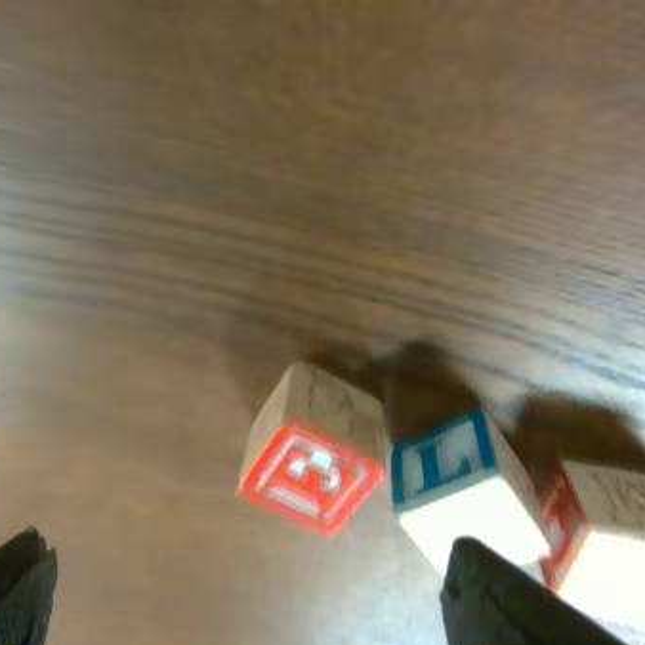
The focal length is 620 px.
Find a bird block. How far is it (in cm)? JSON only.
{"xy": [319, 445], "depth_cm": 15.8}
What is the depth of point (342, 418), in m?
0.17
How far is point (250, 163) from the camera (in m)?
0.16
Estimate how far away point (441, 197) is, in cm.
15.3
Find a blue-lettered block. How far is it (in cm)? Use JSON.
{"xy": [460, 479], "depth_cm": 16.0}
